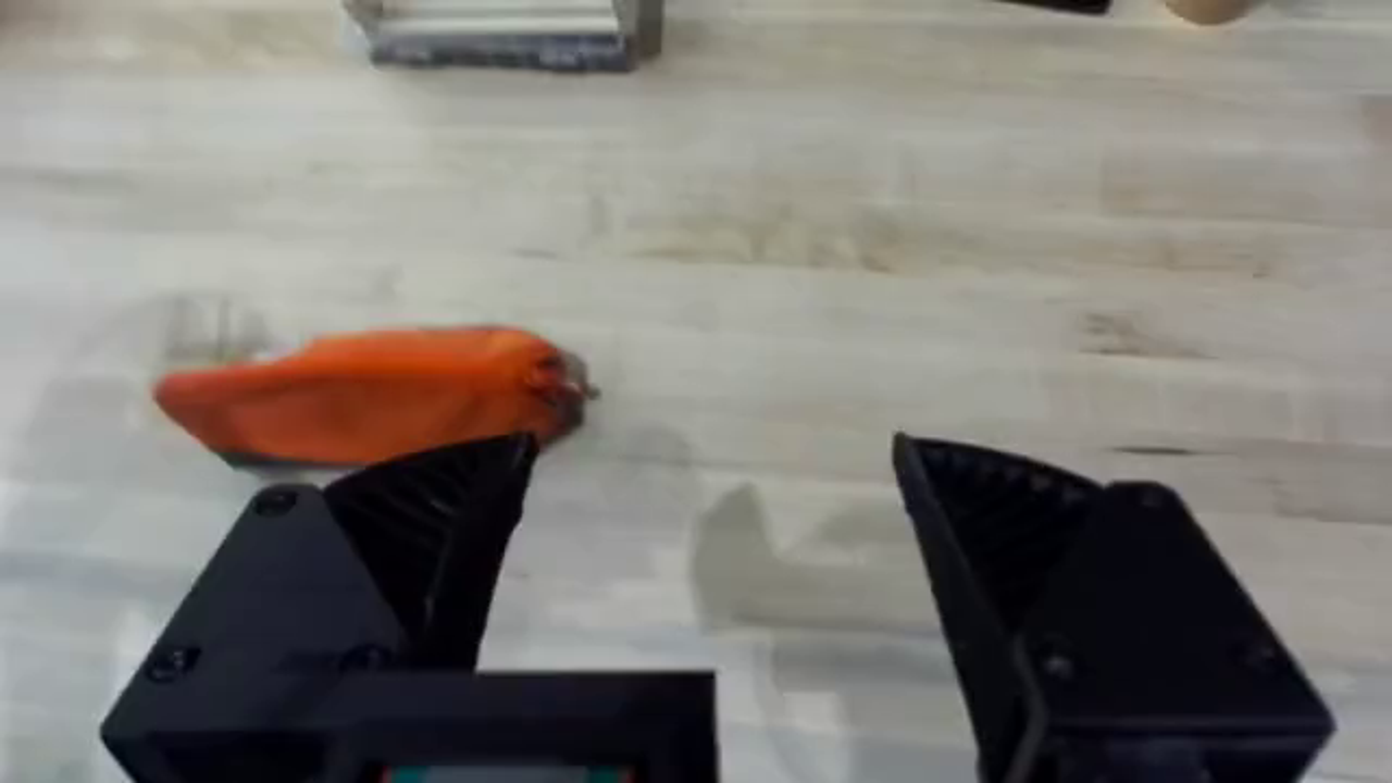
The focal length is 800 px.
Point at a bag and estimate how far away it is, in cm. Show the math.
Pixel: (357, 392)
Edge pixels: (177, 423), (584, 368)
Span in the image = √((584 - 177)² + (423 - 368)²) = 411 px
Real span ≈ 24.0 cm
Depth = focal length × real span / span in the image = 800 × 24.0 / 411 = 46.7 cm
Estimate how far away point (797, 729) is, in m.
0.462
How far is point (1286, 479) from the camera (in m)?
0.465
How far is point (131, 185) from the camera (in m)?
0.578
